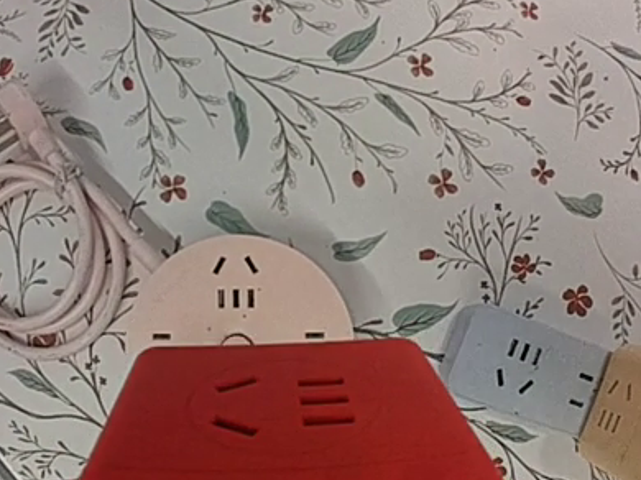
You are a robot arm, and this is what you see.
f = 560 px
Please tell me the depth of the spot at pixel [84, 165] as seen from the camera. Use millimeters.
The camera is 268 millimeters from the spot at pixel [84, 165].

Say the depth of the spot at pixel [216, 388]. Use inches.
Estimated at 3.6 inches.

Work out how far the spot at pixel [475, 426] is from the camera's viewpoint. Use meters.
Roughly 0.260 meters.

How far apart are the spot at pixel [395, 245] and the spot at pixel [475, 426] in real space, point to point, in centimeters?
Looks like 9.9 centimeters.

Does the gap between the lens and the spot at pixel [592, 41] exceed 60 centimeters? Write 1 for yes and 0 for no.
0

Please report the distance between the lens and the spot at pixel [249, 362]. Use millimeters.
Roughly 102 millimeters.

